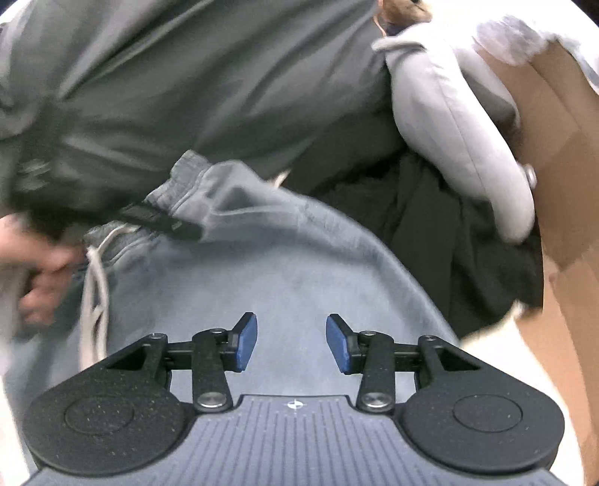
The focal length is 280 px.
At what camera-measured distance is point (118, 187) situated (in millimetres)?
271

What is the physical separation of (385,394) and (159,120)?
29.4 centimetres

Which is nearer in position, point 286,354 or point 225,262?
point 286,354

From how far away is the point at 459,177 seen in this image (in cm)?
21.9

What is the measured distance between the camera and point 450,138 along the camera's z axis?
0.21 meters

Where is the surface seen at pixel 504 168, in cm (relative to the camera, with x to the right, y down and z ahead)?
(20.2, -8.1, 20.5)

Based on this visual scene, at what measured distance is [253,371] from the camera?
0.21 meters

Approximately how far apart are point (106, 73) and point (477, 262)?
390 millimetres

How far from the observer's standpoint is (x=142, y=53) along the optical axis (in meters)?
0.18

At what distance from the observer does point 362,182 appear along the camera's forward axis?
0.868ft

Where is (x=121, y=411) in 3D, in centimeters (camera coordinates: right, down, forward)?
(-3.9, 3.5, 4.5)

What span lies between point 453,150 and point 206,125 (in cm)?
24.3

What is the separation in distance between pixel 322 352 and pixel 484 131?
0.808ft

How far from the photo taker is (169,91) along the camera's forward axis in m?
0.22

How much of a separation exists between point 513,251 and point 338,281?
0.18 metres

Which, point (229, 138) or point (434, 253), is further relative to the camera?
point (229, 138)

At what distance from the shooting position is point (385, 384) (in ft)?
0.21

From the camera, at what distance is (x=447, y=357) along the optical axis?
7.7 cm

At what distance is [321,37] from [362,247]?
0.718 feet

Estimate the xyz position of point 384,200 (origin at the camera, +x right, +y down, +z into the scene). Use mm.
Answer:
(83, -49, 249)
